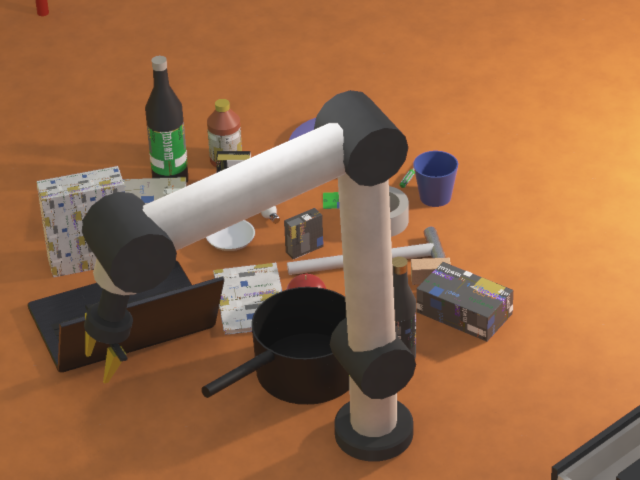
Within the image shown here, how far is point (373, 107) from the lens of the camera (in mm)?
3100

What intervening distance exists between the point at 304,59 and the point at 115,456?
1.29 meters

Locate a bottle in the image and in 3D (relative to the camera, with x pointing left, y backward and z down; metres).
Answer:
(165, 126), at (0.313, -4.008, -0.230)

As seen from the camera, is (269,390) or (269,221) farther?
(269,221)

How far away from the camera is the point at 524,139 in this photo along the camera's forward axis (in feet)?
13.83

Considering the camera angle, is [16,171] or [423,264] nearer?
[423,264]

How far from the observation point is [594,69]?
173.66 inches

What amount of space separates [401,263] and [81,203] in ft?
2.20

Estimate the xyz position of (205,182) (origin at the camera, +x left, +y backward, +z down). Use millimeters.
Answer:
(174, -3008, -88)

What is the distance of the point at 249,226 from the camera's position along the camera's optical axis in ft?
13.05

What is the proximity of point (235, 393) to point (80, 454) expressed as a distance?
310 millimetres

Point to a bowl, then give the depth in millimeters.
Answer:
(233, 237), 3978 millimeters

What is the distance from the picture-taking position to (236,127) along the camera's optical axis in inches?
161.88

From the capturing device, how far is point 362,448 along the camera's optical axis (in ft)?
11.37

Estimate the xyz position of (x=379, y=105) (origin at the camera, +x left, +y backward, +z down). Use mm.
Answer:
(-130, -4327, -295)

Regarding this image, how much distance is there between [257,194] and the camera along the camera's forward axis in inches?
118.63

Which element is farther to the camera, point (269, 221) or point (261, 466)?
point (269, 221)

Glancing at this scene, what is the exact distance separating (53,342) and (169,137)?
0.53m

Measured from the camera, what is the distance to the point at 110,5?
467.7cm
